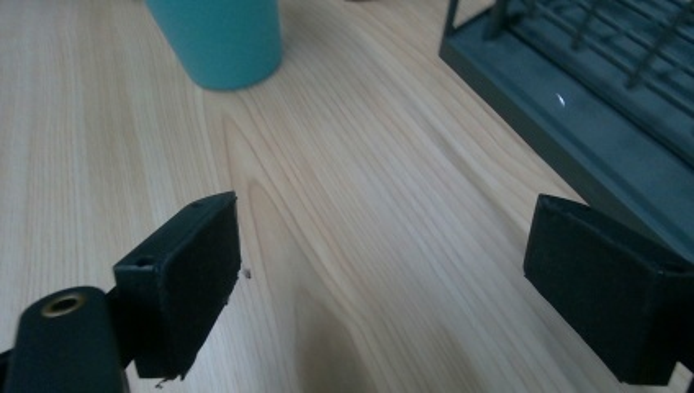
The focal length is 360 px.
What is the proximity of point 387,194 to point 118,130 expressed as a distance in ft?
0.490

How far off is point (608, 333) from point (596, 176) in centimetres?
10.1

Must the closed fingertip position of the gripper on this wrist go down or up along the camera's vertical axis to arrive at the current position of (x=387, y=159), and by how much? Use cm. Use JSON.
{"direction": "up", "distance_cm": 2.7}

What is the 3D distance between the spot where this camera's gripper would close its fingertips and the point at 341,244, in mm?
39

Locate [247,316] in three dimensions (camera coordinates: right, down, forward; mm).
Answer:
(-37, 45, 133)

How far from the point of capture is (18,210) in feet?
0.538

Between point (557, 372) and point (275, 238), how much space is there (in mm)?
114

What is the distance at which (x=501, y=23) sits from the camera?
18.7 cm

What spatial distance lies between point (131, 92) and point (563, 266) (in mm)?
232

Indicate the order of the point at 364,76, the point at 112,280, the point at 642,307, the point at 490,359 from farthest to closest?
1. the point at 364,76
2. the point at 112,280
3. the point at 490,359
4. the point at 642,307

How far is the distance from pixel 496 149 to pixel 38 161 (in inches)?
9.16

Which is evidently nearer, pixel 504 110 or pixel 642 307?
pixel 642 307

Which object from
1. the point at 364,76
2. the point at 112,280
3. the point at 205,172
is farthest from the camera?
the point at 364,76

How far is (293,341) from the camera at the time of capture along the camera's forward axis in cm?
12.7

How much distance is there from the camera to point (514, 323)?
0.128m

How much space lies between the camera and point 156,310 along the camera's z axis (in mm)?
62

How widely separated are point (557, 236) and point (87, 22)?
1.058ft

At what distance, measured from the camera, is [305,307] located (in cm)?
13.4

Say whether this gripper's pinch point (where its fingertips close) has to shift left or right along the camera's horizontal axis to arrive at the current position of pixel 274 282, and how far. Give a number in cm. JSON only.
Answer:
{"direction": "left", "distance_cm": 3.7}

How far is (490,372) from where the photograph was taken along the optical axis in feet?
0.392

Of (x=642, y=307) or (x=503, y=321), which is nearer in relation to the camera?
(x=642, y=307)

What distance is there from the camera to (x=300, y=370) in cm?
12.2

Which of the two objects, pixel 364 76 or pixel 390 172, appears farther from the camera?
pixel 364 76

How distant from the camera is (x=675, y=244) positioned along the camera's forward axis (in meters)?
0.129

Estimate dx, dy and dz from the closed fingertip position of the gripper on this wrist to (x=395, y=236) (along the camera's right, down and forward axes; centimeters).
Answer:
(1.2, 0.8, 3.7)

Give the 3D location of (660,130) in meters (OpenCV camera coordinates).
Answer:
(0.132, -0.028, 0.148)

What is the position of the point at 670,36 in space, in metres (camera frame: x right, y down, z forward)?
(0.147, -0.073, 0.160)
